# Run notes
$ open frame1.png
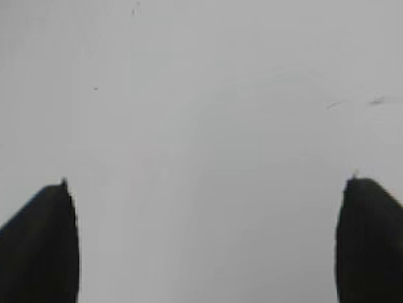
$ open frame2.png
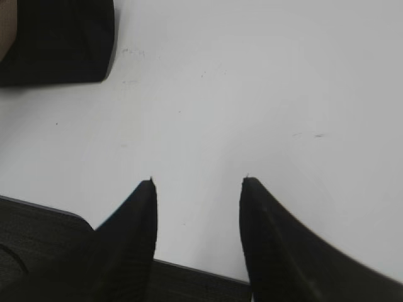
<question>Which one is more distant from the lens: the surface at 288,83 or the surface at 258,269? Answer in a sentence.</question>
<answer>I'd go with the surface at 288,83.</answer>
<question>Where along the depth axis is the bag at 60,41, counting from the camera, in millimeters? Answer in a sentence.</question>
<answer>I'd estimate 357 millimetres.</answer>
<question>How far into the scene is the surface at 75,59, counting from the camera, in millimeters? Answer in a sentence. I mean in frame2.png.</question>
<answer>The depth is 376 millimetres.</answer>
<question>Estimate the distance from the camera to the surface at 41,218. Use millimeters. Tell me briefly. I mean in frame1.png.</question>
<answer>Close to 102 millimetres.</answer>
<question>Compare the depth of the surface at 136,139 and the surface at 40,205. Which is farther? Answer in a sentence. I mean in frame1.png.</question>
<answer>The surface at 136,139 is deeper.</answer>
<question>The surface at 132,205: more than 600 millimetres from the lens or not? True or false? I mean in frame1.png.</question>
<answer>False</answer>
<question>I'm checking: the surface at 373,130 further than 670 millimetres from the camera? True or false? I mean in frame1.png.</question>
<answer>False</answer>
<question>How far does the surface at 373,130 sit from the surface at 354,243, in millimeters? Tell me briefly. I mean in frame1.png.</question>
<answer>Estimated: 276 millimetres.</answer>
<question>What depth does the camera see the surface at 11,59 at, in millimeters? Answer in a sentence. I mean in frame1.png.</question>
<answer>The surface at 11,59 sits about 404 millimetres away.</answer>
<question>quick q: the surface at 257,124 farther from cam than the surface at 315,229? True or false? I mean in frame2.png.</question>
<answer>True</answer>
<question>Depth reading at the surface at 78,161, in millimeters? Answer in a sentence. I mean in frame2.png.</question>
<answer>I'd say 354 millimetres.</answer>
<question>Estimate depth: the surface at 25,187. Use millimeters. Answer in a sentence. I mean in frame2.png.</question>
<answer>The depth is 339 millimetres.</answer>
